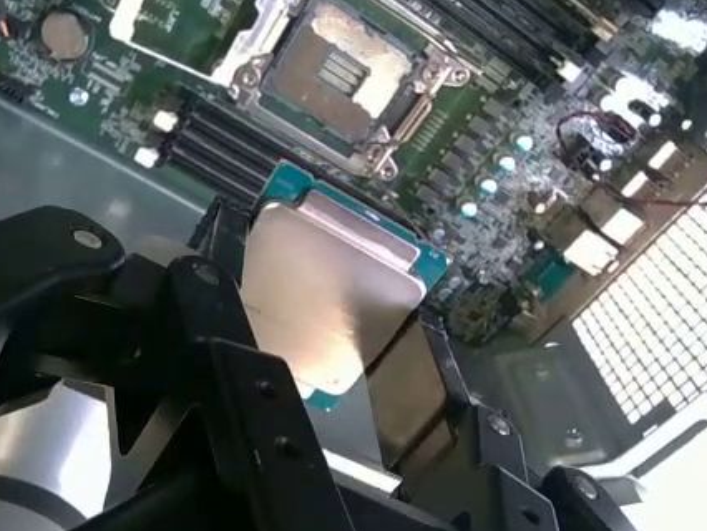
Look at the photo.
### In terms of distance from the camera, does the cpu at 324,294 exceed pixel 447,229?
no

### Along the viewing direction, how far away is pixel 277,171? Use inches. Roughly is fine. Say it as you would aloud.
five inches

### Which is closer: pixel 195,209, pixel 22,146?
pixel 22,146

### Distance of pixel 648,75 from the lens? Use inches. Roughly is fine. Say it as you would aloud.
thirteen inches

### Pixel 258,68 is how far from the camera? Use inches. Roughly is fine. Say it as you would aloud.
twelve inches

### What's the distance to pixel 641,203 from the camera position? Use inches. Roughly is fine. Say it as you would aloud.
thirteen inches

